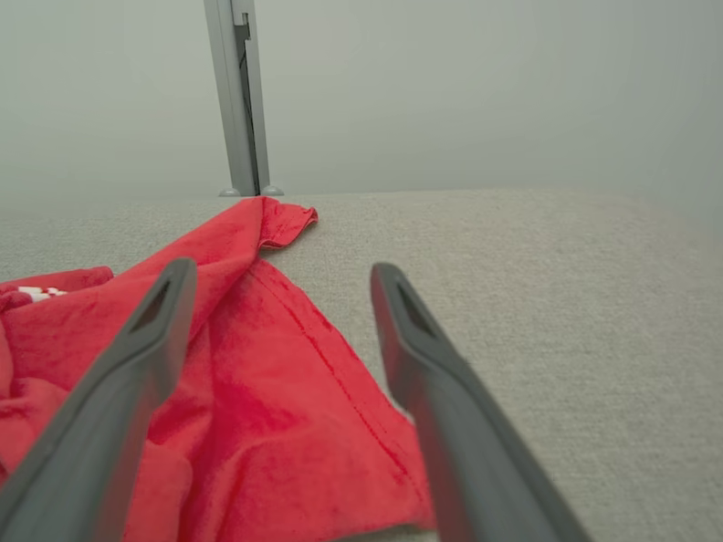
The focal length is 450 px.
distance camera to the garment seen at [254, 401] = 20 centimeters
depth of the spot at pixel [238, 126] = 65 centimeters
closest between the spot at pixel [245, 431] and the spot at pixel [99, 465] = the spot at pixel [99, 465]
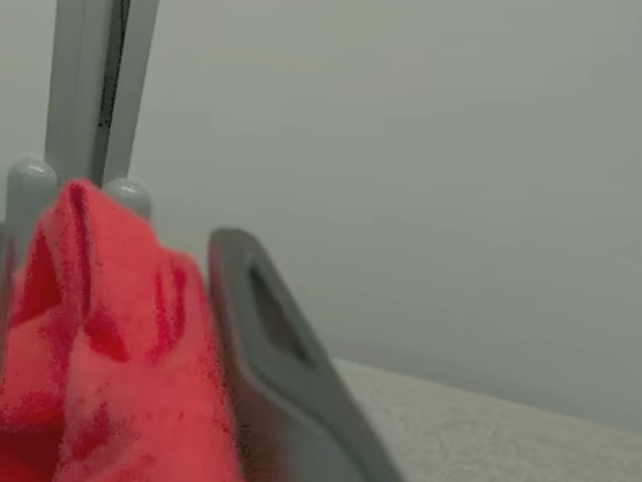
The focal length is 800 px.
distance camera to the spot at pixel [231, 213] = 56 centimeters
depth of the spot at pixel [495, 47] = 49 centimeters
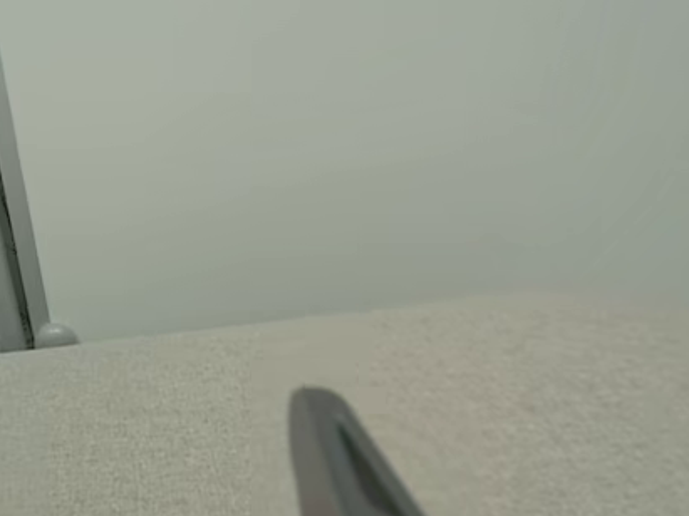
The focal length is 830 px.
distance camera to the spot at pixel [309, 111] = 68 centimeters
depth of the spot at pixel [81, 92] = 64 centimeters
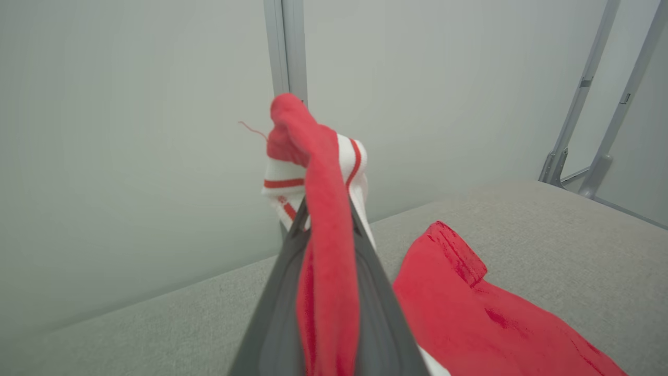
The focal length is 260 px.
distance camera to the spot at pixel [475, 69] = 52 centimeters
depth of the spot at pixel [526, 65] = 58 centimeters
